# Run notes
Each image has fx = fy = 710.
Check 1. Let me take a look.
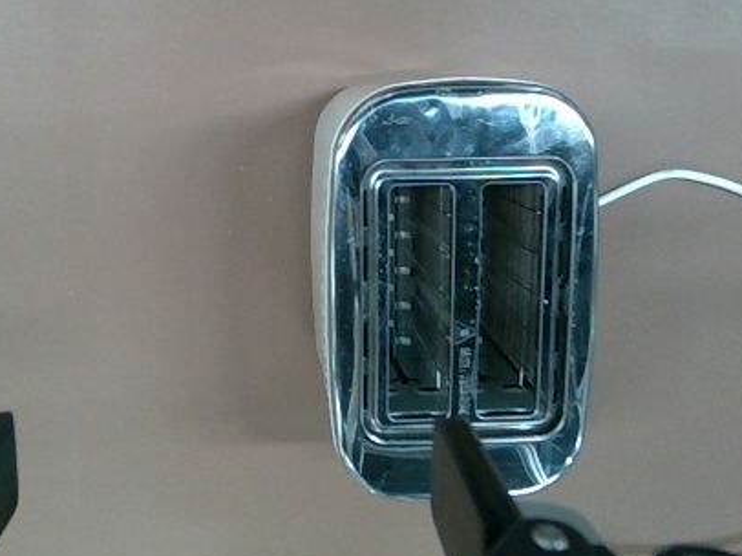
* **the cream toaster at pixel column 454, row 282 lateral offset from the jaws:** Right: 11.4 cm
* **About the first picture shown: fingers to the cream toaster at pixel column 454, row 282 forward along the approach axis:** 23.7 cm
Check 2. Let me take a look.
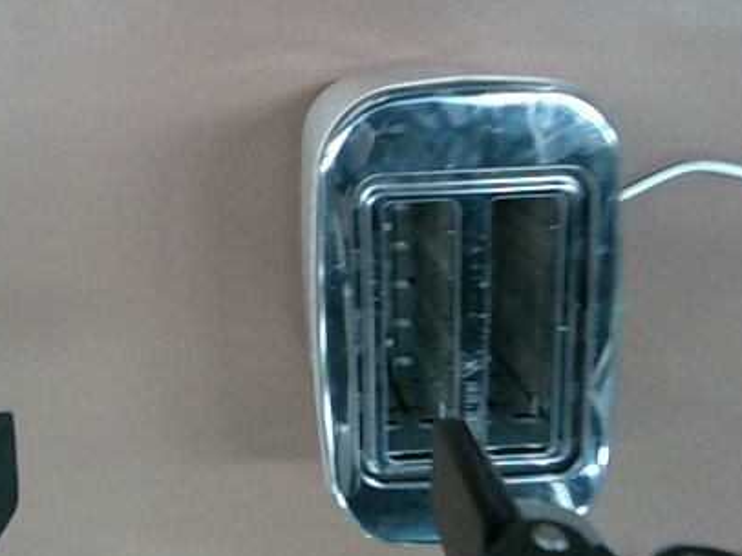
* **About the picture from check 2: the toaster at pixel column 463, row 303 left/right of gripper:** Right
